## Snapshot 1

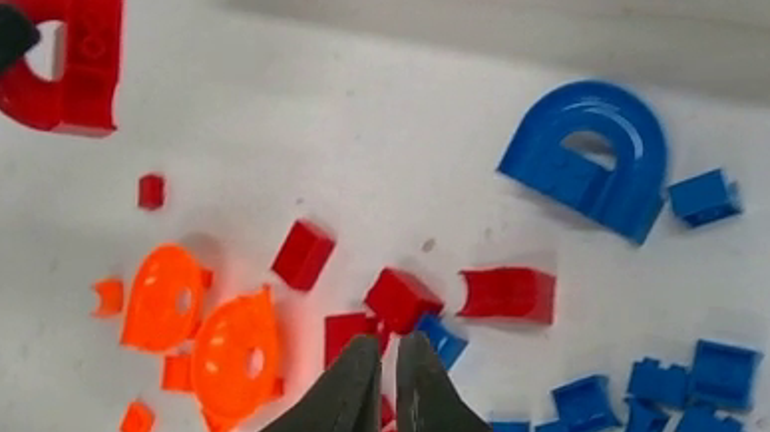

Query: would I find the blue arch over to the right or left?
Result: right
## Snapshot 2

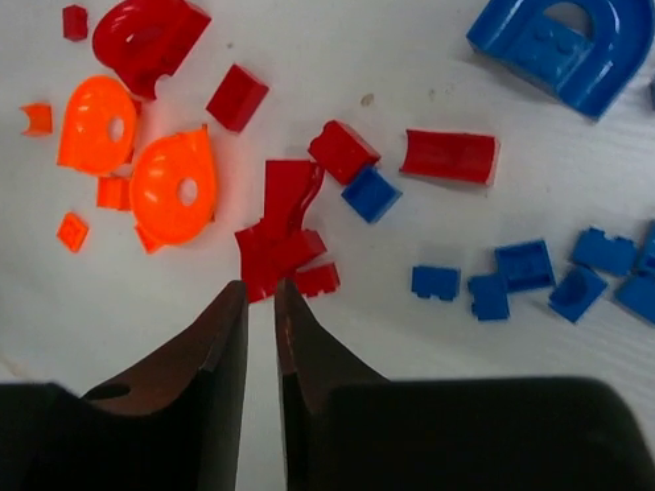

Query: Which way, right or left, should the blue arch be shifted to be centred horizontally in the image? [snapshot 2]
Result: left
